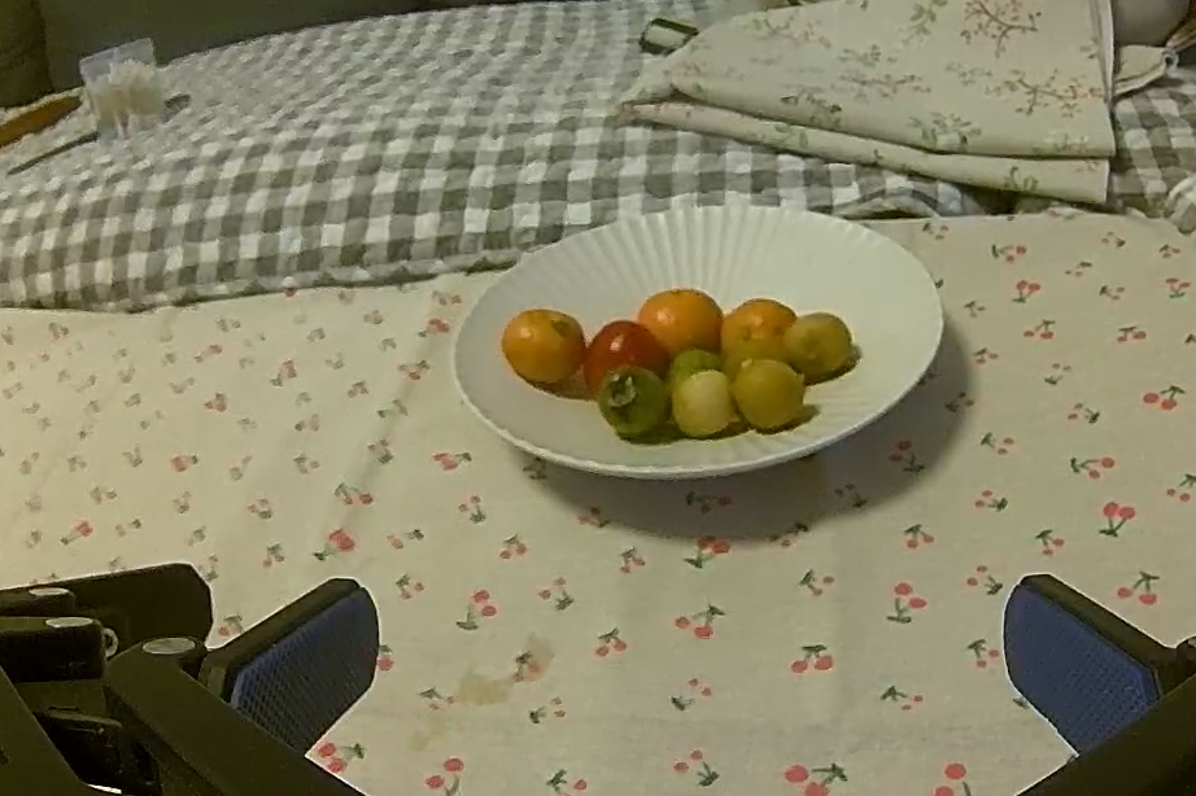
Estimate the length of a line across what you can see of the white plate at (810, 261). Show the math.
Actual size: about 21.2 cm
Edges: (455, 362), (942, 321)
Apparent size = sqrt((942 - 455)^2 + (362 - 321)^2) = 489 px
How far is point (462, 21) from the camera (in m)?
0.928
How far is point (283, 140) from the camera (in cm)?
62.7
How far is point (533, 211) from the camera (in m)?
0.560
